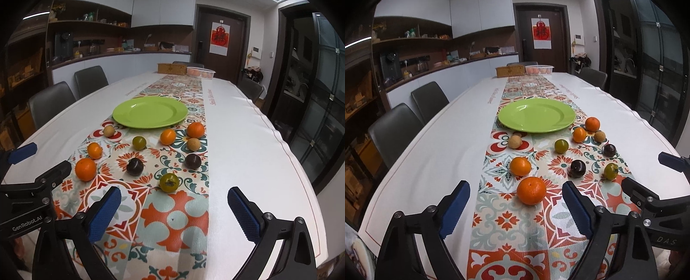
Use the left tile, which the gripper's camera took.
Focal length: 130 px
Prompt: which is deeper the patterned runner seen at column 173, row 215 or the empty green plate seen at column 150, row 112
Response: the empty green plate

Prompt: I need to know which is nearer the camera, pixel column 258, row 140 or pixel column 242, row 217.
Response: pixel column 242, row 217

Prompt: From the camera, how far is pixel column 270, row 201 (cm)?
Response: 18 cm

Prompt: How far from the camera would you say pixel column 178, row 39 is (cm)?
Response: 172 cm

Prompt: Camera-wise, pixel column 275, row 201 or pixel column 115, row 195, which is closer?
Response: pixel column 115, row 195

